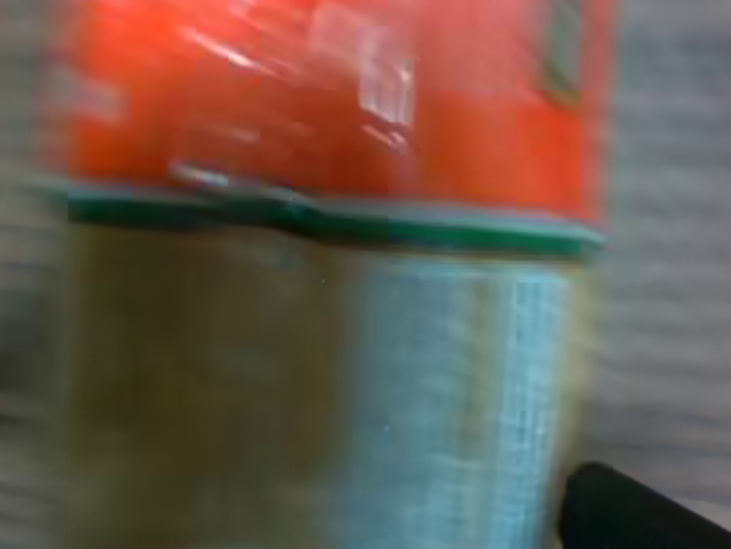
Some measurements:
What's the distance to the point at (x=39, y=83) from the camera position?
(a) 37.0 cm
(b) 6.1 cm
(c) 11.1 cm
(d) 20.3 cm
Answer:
(c)
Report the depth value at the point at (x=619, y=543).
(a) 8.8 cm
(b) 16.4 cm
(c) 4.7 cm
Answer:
(a)
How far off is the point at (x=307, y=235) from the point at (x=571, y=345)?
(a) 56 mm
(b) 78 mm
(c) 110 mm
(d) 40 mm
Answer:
(a)
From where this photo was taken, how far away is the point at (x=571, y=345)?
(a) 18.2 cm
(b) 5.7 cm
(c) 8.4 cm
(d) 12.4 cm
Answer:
(d)
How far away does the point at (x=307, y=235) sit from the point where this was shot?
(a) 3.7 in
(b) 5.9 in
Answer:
(a)
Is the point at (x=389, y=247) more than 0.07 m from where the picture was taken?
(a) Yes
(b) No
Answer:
(a)
